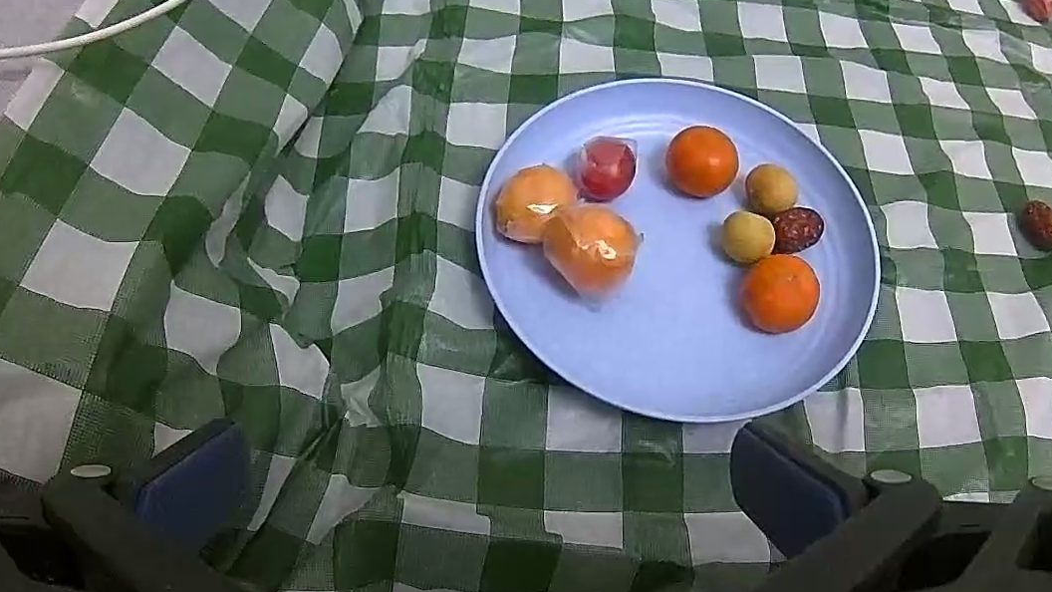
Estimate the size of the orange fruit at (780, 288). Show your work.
Physical size ≈ 3.5 cm
Endpoints: (780, 255), (780, 332)
Size in pixels = 332 − 255 = 77 px
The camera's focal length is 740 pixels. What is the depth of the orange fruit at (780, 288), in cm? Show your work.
Depth = focal length × physical size ÷ size in pixels = 740 × 3.5 ÷ 77 = 33.6 cm
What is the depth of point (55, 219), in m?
0.220
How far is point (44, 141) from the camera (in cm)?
23.0
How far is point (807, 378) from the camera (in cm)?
30.7
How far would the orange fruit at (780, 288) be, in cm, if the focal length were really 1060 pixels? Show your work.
Depth = focal length × physical size ÷ size in pixels = 1060 × 3.5 ÷ 77 = 48.2 cm
